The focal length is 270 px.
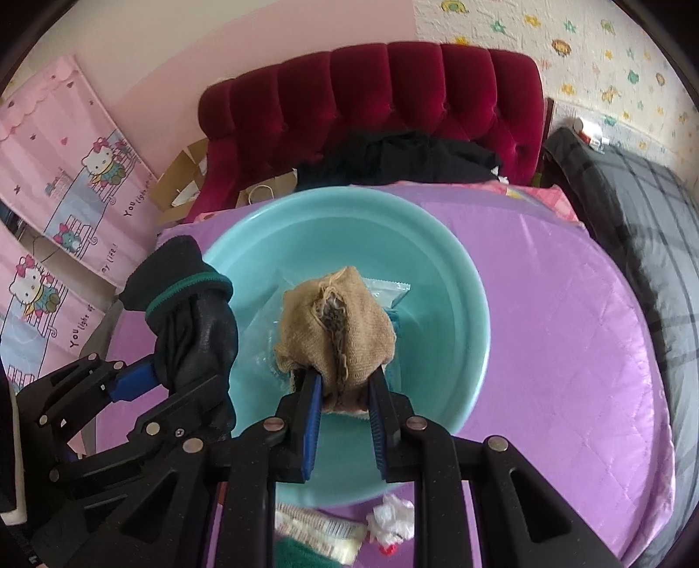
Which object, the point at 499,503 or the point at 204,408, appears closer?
the point at 499,503

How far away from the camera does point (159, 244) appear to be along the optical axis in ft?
1.317

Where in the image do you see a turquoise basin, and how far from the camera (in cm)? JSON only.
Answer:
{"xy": [437, 271], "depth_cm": 21.1}

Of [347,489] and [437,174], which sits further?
[437,174]

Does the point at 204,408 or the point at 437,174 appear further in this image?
the point at 437,174

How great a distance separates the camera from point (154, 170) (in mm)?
1069

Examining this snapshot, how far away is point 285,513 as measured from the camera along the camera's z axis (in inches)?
7.75

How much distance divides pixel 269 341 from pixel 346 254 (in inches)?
5.00

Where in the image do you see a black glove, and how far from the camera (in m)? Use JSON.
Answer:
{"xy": [192, 332], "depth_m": 0.118}

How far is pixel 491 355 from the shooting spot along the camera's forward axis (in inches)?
9.17

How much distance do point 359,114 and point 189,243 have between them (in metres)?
0.814

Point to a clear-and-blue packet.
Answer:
(389, 292)

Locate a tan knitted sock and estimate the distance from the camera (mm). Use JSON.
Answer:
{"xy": [341, 323], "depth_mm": 113}

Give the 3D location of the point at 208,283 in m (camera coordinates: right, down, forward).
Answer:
(-0.068, -0.010, 0.122)

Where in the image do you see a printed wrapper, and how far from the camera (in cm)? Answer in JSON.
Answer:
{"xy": [319, 531], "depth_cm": 18.2}

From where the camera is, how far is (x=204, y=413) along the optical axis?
113mm

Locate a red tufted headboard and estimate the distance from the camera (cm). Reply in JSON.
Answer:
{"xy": [393, 91], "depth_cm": 63.9}

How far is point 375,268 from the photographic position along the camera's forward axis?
0.900 ft

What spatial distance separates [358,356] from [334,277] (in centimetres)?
3.7

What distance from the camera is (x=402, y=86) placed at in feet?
2.028

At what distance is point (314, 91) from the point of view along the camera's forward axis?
65.8 centimetres

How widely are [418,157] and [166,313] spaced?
0.698 metres

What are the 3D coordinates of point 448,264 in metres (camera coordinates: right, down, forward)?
(0.081, -0.030, 0.198)
